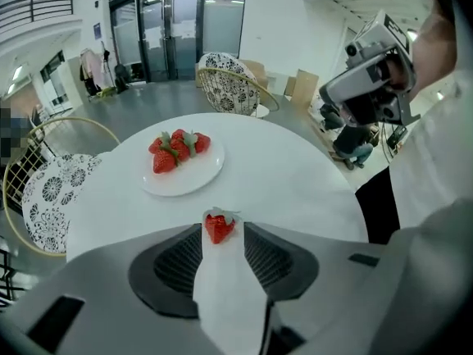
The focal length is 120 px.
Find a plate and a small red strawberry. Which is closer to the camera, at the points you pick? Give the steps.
Plate: pixel (199, 170), depth ~ 17.9 cm
Small red strawberry: pixel (219, 222), depth ~ 11.6 cm
Depths: 11.6 < 17.9
Closer to the camera: small red strawberry
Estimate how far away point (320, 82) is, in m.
2.35
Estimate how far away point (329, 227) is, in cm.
13.1
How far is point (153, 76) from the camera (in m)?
2.76
